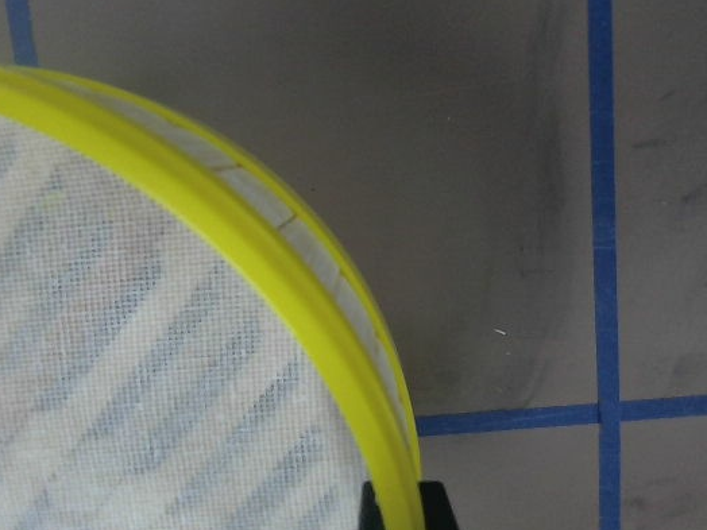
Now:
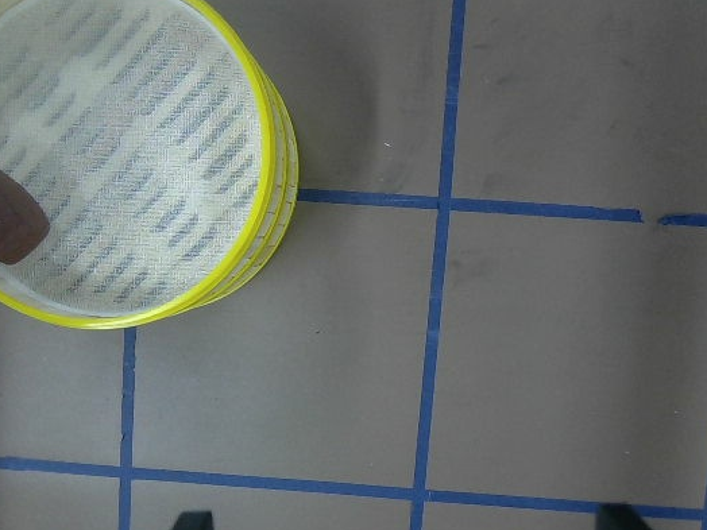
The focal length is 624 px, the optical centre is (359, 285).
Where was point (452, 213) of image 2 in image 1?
[624, 426]
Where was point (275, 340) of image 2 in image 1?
out of view
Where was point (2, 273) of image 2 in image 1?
out of view
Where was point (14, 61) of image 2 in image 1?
out of view
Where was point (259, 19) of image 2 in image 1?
[251, 154]
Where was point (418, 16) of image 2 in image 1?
[531, 108]
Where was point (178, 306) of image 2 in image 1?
out of view
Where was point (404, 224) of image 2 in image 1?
[544, 453]
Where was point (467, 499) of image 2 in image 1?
out of view
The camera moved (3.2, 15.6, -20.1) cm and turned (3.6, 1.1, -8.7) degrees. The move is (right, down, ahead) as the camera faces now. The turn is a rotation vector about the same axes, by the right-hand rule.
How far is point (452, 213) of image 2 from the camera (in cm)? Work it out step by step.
Same point in image 1: (624, 426)
Lens distortion: small
With the camera's turn undone = (624, 426) rotated by (-3.6, -1.1, 8.7) degrees = (587, 505)
Parallax in y = 505 - 213 = 292 px
Pixels from centre = 505 - 285 = 220 px
Depth = (focal length · move down - pixels from centre · move ahead) / parallax = (624 · 15.6 - 220 · (-20.1)) / 292 = (9734.4 - (-4422)) / 292 = 14156.4 / 292 = 48.5 cm
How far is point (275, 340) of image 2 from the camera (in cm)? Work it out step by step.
Same point in image 1: out of view, so can't triangulate
Depth ≈ 49.9 cm
